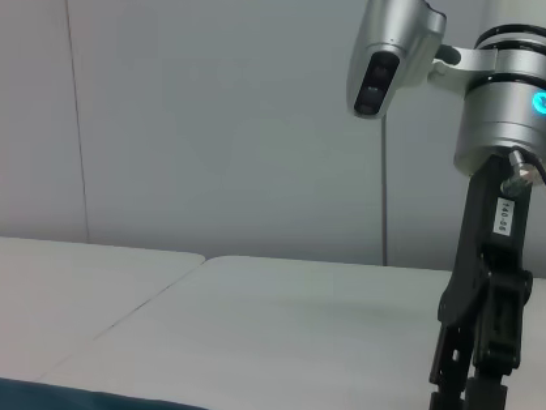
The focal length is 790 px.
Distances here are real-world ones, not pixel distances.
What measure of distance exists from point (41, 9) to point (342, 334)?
524 millimetres

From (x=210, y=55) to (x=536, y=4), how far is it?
414 millimetres

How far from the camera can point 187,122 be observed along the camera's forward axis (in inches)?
34.82

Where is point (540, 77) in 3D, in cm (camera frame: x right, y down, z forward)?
(16.5, -7.9, 49.8)

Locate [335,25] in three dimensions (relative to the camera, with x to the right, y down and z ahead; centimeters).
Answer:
(6.3, -18.2, 80.2)

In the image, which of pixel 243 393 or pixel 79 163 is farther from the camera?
pixel 79 163

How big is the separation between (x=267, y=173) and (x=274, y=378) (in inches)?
12.50

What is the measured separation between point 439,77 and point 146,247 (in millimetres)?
508

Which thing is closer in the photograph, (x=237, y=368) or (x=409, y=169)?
(x=237, y=368)

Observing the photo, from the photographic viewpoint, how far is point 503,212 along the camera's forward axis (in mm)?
466

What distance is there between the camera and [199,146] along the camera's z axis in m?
0.89

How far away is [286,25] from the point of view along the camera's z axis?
2.683ft

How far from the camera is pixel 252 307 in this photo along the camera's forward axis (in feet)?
2.42

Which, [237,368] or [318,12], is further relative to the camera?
[318,12]

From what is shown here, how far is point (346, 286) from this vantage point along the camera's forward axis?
2.549 ft

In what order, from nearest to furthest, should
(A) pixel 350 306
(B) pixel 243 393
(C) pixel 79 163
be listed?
(B) pixel 243 393 < (A) pixel 350 306 < (C) pixel 79 163

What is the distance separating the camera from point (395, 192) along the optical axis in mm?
829

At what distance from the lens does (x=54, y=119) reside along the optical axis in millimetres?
939

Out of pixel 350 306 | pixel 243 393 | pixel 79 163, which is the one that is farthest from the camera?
pixel 79 163

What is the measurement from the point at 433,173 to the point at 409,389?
11.60 inches

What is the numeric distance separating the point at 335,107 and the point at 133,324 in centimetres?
30.4

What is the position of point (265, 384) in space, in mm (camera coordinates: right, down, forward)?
(-5, 131, 588)

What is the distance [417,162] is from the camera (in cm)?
81.3
